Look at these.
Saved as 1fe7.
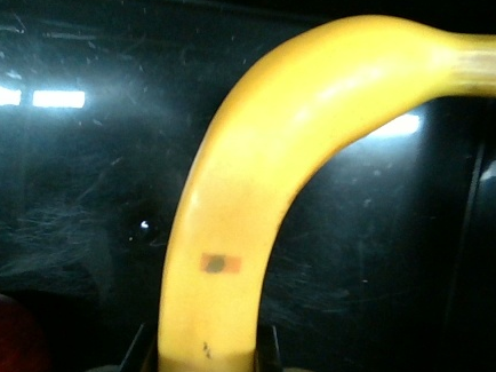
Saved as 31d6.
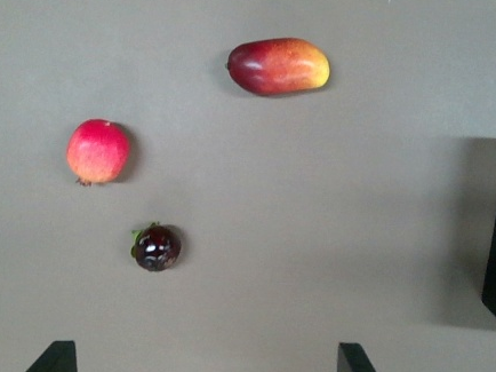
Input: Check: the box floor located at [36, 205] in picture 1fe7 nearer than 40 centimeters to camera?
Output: yes
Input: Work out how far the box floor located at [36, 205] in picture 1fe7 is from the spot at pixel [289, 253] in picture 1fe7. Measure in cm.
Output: 12.3
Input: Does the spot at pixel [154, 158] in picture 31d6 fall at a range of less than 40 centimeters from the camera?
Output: no
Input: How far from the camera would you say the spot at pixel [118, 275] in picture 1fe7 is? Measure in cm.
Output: 21.1
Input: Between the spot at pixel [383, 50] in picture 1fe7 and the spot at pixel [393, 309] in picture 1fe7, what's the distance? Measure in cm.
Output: 13.6
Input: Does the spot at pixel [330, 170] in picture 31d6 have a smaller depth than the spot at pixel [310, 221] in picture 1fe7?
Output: no
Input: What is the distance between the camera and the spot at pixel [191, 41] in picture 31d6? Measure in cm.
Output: 57.3
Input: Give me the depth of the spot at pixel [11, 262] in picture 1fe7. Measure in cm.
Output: 21.0
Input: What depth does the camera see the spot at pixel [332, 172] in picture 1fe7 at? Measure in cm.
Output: 21.0
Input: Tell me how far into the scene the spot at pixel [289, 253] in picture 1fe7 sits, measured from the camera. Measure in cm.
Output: 21.2
